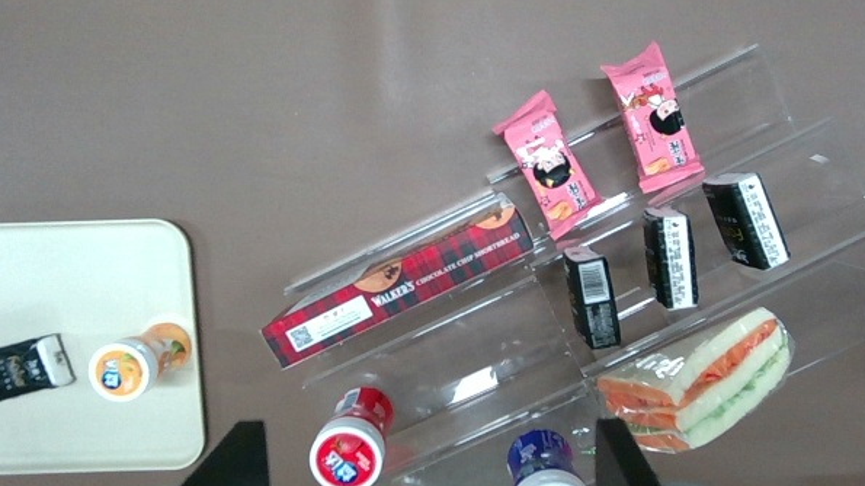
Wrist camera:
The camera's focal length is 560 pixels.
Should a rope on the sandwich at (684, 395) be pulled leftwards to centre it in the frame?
yes
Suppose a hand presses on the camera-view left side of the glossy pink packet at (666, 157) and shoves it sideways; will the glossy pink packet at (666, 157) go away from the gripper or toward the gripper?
away from the gripper
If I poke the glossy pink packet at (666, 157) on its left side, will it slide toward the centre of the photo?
no
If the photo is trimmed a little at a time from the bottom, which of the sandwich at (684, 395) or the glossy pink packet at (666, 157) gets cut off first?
the sandwich
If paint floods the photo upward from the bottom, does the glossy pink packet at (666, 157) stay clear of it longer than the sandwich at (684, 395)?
yes
